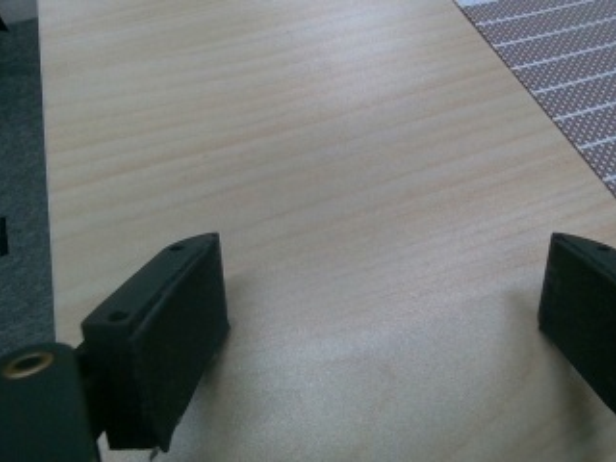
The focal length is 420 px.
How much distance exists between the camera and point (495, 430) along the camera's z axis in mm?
88

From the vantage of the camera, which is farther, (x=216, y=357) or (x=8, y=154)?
(x=8, y=154)

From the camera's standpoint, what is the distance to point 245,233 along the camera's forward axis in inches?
4.61

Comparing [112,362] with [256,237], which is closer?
[112,362]

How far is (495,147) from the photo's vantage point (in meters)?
0.126

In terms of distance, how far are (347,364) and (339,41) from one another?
11.7 centimetres

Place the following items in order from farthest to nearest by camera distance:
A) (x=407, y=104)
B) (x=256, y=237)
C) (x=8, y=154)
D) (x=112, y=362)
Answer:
(x=8, y=154)
(x=407, y=104)
(x=256, y=237)
(x=112, y=362)

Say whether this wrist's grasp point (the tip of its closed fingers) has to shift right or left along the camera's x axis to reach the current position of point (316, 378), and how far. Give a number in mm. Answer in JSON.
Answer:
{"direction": "left", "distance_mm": 17}

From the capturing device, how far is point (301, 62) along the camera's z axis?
0.150 metres

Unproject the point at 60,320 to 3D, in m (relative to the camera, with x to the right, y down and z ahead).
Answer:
(-0.060, 0.022, 0.107)

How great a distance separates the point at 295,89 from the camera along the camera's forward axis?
14.3cm

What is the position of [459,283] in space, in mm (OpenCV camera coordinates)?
(39, 14, 105)

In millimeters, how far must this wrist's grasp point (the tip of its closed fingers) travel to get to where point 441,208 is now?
24

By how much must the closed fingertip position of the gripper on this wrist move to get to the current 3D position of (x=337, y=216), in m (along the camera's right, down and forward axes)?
(-0.011, -0.012, 0.005)

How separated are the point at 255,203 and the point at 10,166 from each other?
1.280 meters

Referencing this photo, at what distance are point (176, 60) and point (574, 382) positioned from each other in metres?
0.159

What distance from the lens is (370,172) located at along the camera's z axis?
0.125 m

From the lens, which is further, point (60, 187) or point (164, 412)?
point (60, 187)

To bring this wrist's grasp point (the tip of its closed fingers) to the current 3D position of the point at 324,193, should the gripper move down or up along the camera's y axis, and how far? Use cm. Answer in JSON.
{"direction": "up", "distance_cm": 1.8}

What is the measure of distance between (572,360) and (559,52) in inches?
4.73

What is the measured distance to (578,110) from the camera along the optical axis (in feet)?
0.431

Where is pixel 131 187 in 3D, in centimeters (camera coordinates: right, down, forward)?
(-5.1, -1.3, 12.7)

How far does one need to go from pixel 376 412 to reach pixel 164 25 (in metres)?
0.157

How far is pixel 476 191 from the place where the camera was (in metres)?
0.119

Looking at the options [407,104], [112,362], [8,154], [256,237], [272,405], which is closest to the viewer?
[112,362]

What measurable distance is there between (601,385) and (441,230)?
0.178 feet

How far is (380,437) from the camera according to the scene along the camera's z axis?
0.090 meters
